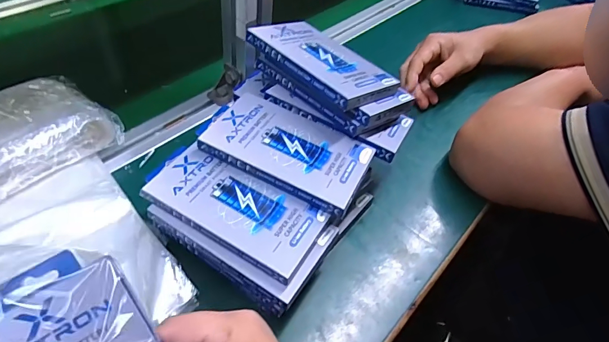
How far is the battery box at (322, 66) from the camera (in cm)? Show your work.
Endpoints: (257, 26), (376, 100)
Physical size ≈ 13.1 cm
Size in pixels = √((376 − 257)² + (100 − 26)²) = 140 px
Focal length ≈ 400 px
Depth = focal length × physical size / size in pixels = 400 × 13.1 / 140 = 37.4 cm
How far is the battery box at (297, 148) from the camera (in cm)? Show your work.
Endpoints: (218, 116), (359, 184)
Physical size ≈ 13.5 cm
Size in pixels = √((359 − 218)² + (184 − 116)²) = 157 px
Depth = focal length × physical size / size in pixels = 400 × 13.5 / 157 = 34.4 cm
